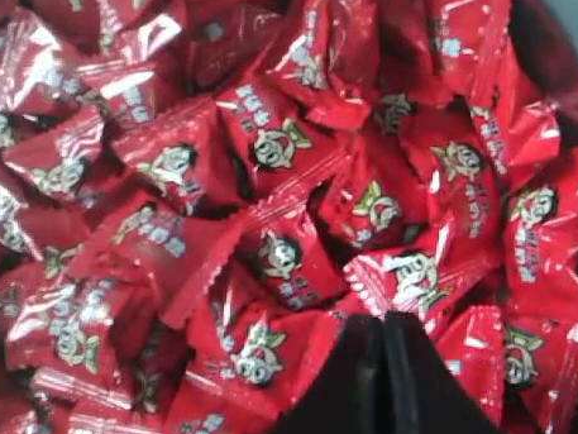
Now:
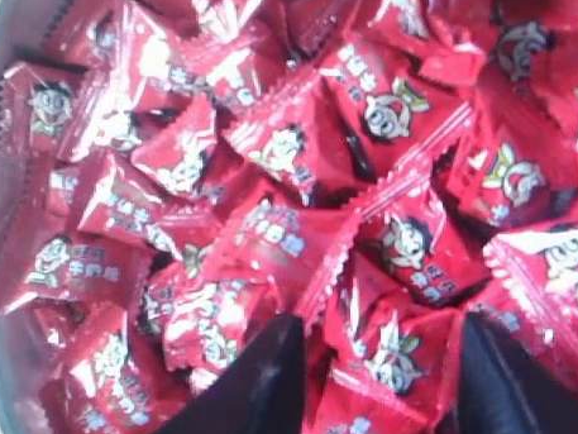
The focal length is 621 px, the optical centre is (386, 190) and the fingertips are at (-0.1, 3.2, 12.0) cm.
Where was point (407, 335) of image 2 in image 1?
[275, 331]
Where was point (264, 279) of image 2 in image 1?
[143, 276]
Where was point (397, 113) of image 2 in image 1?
[283, 147]
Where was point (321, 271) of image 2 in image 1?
[200, 272]
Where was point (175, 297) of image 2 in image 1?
[25, 298]
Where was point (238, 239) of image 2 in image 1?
[117, 239]
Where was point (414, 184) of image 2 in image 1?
[291, 207]
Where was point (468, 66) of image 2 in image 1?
[354, 116]
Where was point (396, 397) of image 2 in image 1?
[253, 393]
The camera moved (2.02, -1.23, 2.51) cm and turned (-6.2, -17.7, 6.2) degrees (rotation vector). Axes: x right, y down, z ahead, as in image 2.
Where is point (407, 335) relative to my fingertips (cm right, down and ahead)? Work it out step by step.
Match in image 1: (275, 331)
Lens distortion: small
Corrected for the turn = (275, 331) rotated by (6.2, 17.7, -6.2) degrees = (481, 262)
Disparity in x = 481 − 407 = 74 px
Pixels from centre = 481 − 386 = 95 px
Depth = (focal length × move right − pixels from centre × move ahead) / disparity = (621 × 2.02 − 95 × 2.51) / 74 = (1254.42 − 238.45) / 74 = 1015.97 / 74 = 13.7 cm
Right of the camera = (x − centre x) × depth / focal length = (407 − 386) × 13.7 / 621 = 0.5 cm
Down from the camera = (y − centre y) × depth / focal length = (335 − 190) × 13.7 / 621 = 3.2 cm
Offset = (right, down, depth) − fingertips = (0.5, 3.2, 13.7) − (-0.1, 3.2, 12.0) = (0.6, 0.0, 1.7) cm
Would the fingertips close on that exact spot? maybe
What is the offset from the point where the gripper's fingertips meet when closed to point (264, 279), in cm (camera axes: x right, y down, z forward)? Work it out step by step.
Match in image 1: (143, 276)
Lens distortion: small
Corrected for the turn = (143, 276) rotated by (6.2, 17.7, -6.2) degrees = (354, 218)
Disparity in x = 354 − 264 = 90 px
Pixels from centre = 354 − 386 = -32 px
Depth = (focal length × move right − pixels from centre × move ahead) / disparity = (621 × 2.02 − (-32) × 2.51) / 90 = (1254.42 − (-80.32)) / 90 = 1334.74 / 90 = 14.8 cm
Right of the camera = (x − centre x) × depth / focal length = (264 − 386) × 14.8 / 621 = -2.9 cm
Down from the camera = (y − centre y) × depth / focal length = (279 − 190) × 14.8 / 621 = 2.1 cm
Offset = (right, down, depth) − fingertips = (-2.9, 2.1, 14.8) − (-0.1, 3.2, 12.0) = (-2.8, -1.1, 2.8) cm
Would the fingertips close on that exact spot? no
